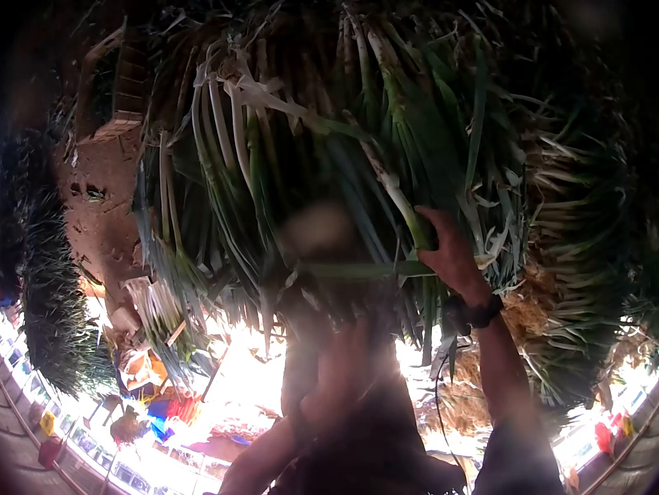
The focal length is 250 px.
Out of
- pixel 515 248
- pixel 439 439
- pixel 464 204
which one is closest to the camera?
pixel 464 204

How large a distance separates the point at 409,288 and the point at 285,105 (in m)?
0.470

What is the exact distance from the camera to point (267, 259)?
1.705 ft

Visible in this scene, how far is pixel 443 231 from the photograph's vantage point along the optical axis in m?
0.366

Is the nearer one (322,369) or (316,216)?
(322,369)

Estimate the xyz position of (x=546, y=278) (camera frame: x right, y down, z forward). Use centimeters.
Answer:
(96.3, 13.4, 81.2)

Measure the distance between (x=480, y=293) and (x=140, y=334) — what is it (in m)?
1.452

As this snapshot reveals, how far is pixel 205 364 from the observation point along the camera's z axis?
111.8cm

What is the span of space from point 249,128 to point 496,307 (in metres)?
0.559

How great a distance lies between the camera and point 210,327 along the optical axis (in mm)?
1389

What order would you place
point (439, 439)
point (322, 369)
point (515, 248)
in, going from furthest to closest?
point (439, 439) > point (515, 248) > point (322, 369)

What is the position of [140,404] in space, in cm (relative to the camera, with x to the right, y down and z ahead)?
(-162.0, 131.9, 137.2)

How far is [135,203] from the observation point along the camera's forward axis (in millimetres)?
610

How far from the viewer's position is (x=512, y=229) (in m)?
0.530

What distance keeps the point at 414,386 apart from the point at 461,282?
1.525 metres

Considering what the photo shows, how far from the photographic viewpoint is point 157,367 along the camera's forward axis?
1.431m

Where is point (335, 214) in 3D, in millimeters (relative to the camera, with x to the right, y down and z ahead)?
(12, -67, 519)

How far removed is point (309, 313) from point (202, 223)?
1.133 ft

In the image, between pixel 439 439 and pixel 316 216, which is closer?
pixel 316 216

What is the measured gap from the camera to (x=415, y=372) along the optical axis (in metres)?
1.473

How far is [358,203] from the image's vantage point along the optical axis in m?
0.502

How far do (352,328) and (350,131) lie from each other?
1.205ft
